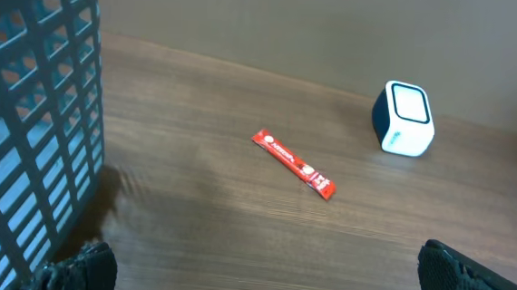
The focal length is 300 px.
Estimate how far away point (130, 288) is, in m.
0.29
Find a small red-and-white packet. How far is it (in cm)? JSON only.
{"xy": [323, 185], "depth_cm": 43.5}
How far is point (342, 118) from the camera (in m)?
0.59
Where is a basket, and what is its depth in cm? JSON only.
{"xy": [41, 140], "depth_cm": 19.6}
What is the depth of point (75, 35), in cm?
21.0
